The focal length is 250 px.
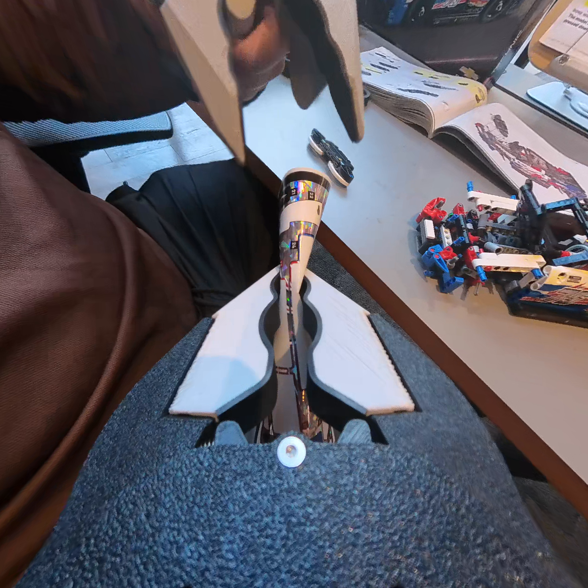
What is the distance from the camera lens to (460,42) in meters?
0.475

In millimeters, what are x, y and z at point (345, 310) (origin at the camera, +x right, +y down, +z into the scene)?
(21, 7, 99)

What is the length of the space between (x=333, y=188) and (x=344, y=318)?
25.9 centimetres

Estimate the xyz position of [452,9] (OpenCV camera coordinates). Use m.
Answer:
(0.298, -0.533, 0.463)

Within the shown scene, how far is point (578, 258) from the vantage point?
21.9cm

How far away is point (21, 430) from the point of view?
0.126 m

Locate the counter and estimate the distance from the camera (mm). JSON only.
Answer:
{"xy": [413, 318], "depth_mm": 243}

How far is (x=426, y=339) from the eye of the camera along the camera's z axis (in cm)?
24.2

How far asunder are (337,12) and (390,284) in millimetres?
199

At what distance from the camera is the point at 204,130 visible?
145.9cm

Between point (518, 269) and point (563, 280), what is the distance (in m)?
0.038

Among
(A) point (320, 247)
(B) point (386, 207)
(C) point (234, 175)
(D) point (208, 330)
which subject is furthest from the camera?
(A) point (320, 247)

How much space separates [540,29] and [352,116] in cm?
64.2

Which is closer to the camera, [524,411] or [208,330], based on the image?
[208,330]

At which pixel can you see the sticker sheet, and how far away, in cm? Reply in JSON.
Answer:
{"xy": [297, 235], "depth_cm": 11.4}

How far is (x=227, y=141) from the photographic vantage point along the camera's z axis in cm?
11.2

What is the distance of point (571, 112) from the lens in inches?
19.63

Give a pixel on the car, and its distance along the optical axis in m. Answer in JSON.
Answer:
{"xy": [496, 251], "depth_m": 0.239}

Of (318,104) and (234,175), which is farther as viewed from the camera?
(318,104)

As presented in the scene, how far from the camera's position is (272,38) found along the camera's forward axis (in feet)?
0.507

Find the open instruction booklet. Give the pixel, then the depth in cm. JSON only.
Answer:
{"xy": [445, 101], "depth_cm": 39.1}
